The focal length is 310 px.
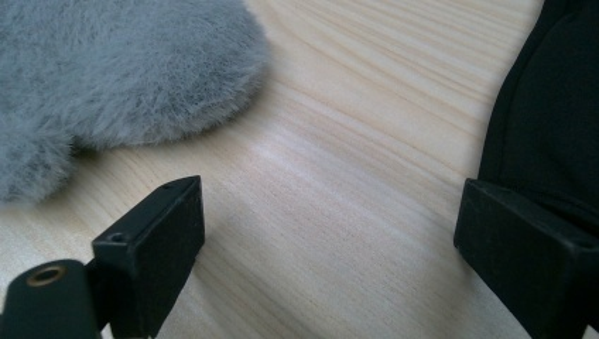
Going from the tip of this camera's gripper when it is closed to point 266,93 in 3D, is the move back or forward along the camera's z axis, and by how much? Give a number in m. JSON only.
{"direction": "forward", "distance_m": 0.021}

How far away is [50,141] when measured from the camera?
99 mm

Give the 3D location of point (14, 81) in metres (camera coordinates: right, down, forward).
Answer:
(-0.100, -0.031, 0.107)

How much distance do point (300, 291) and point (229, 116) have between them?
7.4 cm

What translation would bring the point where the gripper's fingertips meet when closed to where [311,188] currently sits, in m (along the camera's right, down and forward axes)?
(-0.004, -0.002, 0.001)

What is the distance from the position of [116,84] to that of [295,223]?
0.079 m

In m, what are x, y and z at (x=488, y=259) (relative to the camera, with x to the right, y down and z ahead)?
(0.048, 0.023, 0.077)

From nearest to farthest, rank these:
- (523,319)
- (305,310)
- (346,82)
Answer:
1. (523,319)
2. (305,310)
3. (346,82)

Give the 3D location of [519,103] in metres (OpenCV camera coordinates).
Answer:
(0.086, -0.026, 0.118)

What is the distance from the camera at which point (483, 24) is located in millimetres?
154

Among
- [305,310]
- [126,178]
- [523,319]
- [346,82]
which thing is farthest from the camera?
[346,82]

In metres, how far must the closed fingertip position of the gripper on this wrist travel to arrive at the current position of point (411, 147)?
0.040

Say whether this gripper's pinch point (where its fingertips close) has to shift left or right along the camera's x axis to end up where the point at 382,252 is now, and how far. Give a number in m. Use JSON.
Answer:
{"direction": "right", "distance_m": 0.019}

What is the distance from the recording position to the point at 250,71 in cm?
11.9

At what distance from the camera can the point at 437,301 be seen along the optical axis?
95 mm

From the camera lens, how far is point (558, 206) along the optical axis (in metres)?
0.095

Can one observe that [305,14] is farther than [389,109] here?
Yes

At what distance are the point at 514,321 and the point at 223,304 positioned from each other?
89mm

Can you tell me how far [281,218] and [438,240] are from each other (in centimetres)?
5.4

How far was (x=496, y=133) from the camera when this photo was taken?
114 millimetres

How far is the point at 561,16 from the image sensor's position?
14.2cm

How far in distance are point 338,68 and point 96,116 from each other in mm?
99

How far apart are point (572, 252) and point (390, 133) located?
0.075 meters

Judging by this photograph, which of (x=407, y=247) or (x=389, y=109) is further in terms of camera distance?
(x=389, y=109)

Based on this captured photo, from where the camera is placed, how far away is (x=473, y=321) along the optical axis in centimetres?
9.2

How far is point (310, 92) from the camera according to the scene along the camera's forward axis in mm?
134

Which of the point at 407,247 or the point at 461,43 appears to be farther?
the point at 461,43
